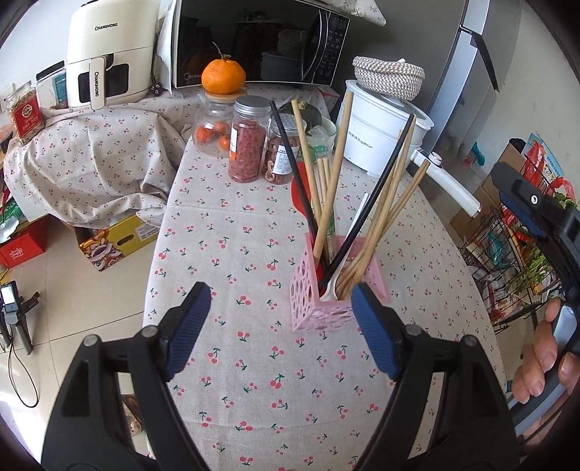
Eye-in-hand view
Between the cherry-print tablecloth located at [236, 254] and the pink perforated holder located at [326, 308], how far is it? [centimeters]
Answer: ~15.6 cm
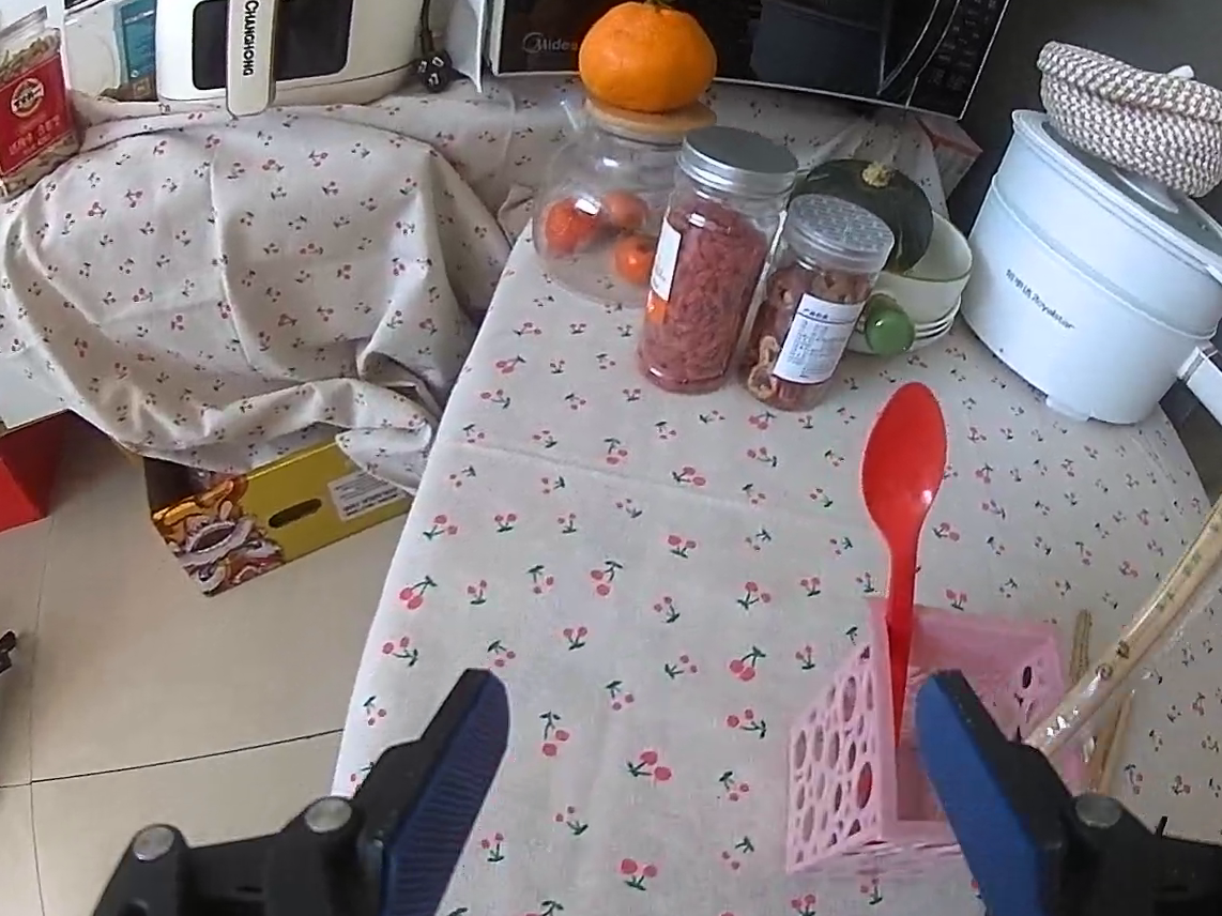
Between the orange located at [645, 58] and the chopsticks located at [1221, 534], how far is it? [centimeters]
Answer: ~35.5 cm
